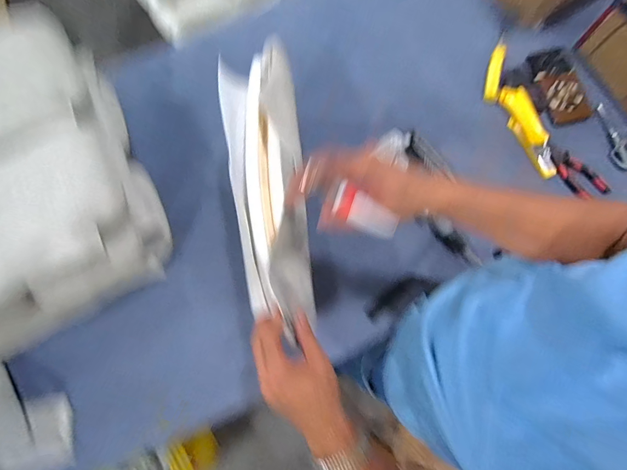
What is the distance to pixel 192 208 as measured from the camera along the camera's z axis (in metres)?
0.639

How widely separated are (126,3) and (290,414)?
239.7 centimetres

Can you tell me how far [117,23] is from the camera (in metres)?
1.907

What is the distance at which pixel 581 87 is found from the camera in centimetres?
65.7

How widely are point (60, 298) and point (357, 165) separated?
0.517 metres

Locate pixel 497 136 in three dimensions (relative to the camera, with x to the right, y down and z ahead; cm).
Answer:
(36.8, -19.8, 65.5)

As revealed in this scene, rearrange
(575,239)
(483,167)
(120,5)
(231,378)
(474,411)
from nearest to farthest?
(474,411)
(575,239)
(231,378)
(483,167)
(120,5)

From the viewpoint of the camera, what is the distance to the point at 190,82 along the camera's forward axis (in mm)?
747

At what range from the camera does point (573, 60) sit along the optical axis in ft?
2.201

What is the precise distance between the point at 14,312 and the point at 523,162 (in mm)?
912

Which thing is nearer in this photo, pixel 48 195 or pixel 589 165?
pixel 48 195

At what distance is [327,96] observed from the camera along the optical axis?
67.0 centimetres

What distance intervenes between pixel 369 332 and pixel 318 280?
131mm

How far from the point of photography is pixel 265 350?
1.156 ft

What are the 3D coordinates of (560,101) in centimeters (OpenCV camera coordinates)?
(49.5, -26.8, 65.5)

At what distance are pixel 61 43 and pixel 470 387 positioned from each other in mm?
771

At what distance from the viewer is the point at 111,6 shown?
1.850 meters

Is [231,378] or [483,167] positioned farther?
[483,167]

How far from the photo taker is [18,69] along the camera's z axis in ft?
1.681

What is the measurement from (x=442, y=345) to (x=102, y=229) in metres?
0.477

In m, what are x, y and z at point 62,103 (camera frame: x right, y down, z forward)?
(-0.391, -0.205, 0.509)

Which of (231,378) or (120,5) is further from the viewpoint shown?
(120,5)

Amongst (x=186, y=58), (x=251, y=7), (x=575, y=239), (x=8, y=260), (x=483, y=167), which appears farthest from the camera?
(x=251, y=7)
